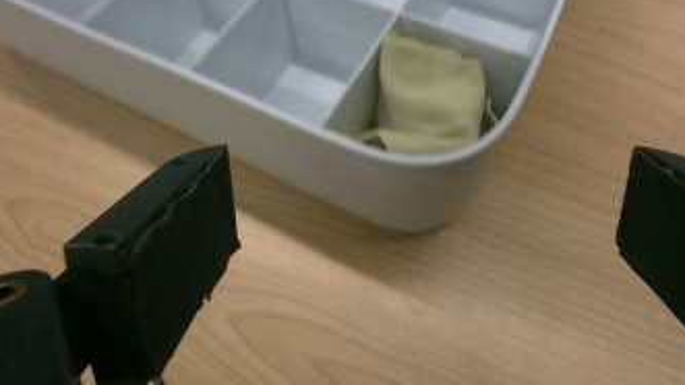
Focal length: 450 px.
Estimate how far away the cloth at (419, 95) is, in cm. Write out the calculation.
True size ≈ 4.4 cm
Edge pixels: (380, 90), (486, 105)
Size in the image = √((486 − 380)² + (105 − 90)²) = 107 px
Depth = focal length × true size ÷ size in the image = 450 × 4.4 ÷ 107 = 18.5 cm
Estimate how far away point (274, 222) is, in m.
0.204
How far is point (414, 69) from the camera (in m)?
0.185
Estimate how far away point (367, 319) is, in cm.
18.1
